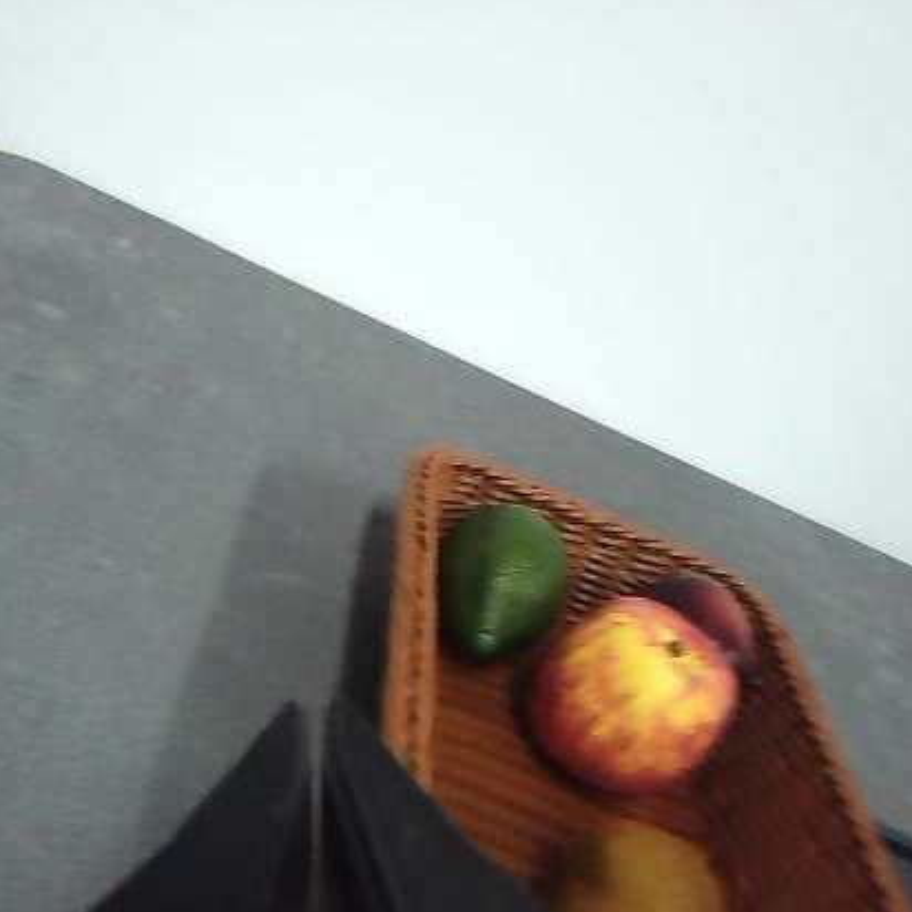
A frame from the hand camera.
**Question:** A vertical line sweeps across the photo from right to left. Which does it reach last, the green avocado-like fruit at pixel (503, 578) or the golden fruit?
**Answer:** the green avocado-like fruit

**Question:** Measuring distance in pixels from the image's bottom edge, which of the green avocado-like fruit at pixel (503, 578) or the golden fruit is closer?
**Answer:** the golden fruit

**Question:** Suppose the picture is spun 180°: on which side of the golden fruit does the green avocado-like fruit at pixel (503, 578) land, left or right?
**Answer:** right

